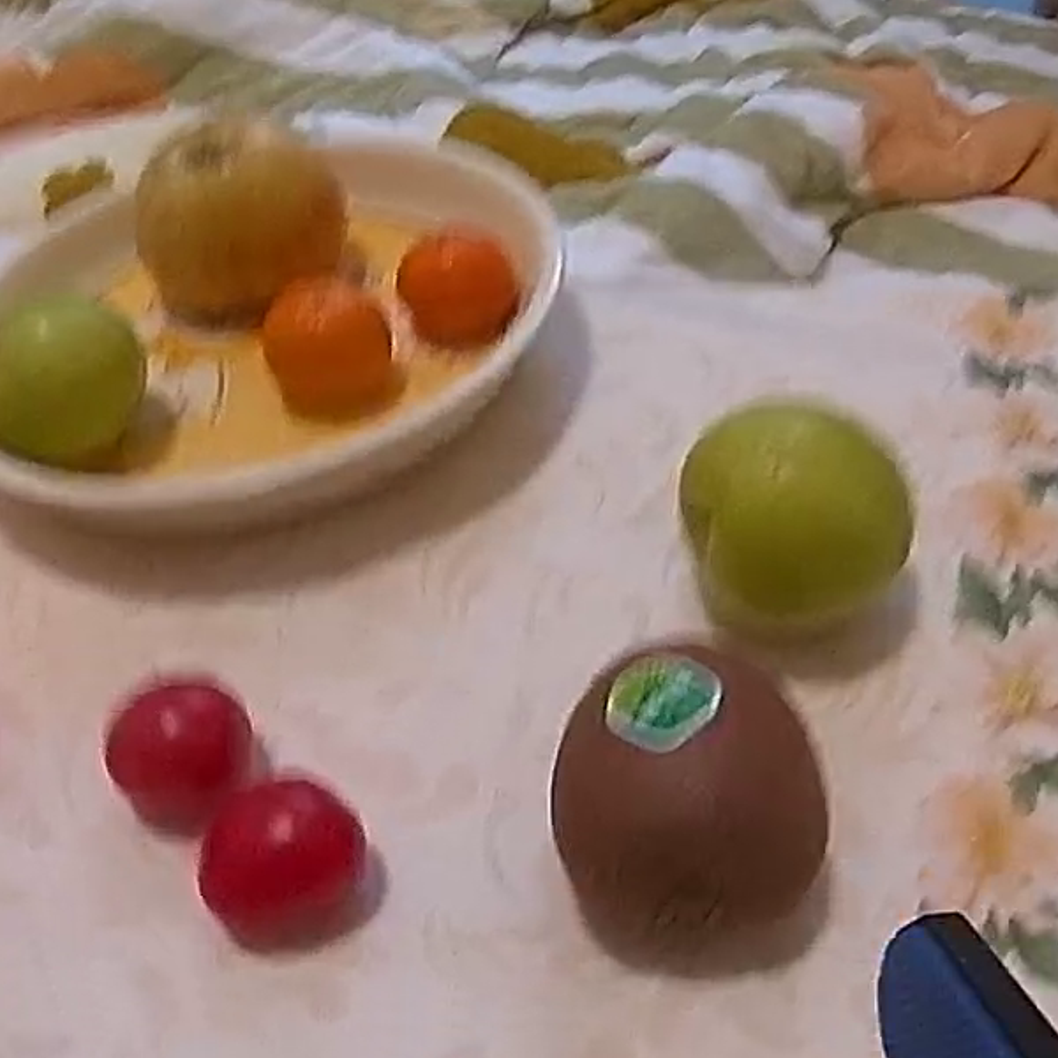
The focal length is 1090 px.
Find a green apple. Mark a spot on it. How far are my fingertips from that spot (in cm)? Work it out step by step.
Where the fingertips would meet: pixel (428, 918), depth: about 12.9 cm
Green apple: pixel (797, 515), depth: about 22.1 cm
Forward = object depth - fingertip depth = 22.1 - 12.9 = 9.2 cm
Right of the fingertips: about 8.0 cm
Down from the fingertips: about -5.9 cm
Distance = sqrt(forward^2 + right^2 + down^2) = sqrt(9.2^2 + 8.0^2 + (-5.9)^2) = 13.5 cm
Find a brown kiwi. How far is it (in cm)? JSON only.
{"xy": [688, 801], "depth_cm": 18.3}
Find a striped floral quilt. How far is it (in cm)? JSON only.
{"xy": [769, 119], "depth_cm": 69.3}
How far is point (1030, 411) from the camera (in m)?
0.289
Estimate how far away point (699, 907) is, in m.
0.184
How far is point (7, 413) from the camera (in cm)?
28.6
